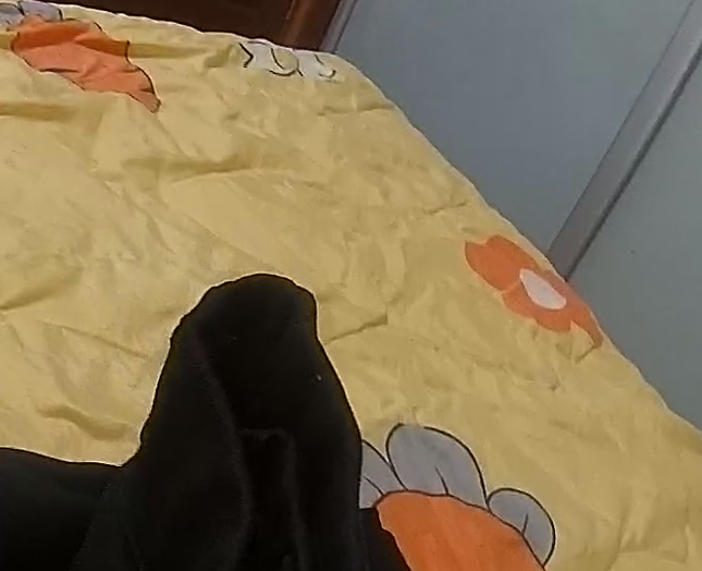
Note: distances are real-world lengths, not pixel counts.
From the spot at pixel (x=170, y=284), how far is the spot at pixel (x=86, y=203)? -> about 6.6 centimeters
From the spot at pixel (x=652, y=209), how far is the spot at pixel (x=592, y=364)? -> about 43.7 centimeters
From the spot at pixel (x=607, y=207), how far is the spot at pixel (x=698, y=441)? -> about 48.1 centimeters
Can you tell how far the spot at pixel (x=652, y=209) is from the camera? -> about 79.5 centimeters
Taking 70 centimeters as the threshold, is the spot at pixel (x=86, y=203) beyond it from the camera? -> nope
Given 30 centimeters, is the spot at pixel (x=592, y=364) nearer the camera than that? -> nope
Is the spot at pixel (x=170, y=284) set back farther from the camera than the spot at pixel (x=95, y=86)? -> nope
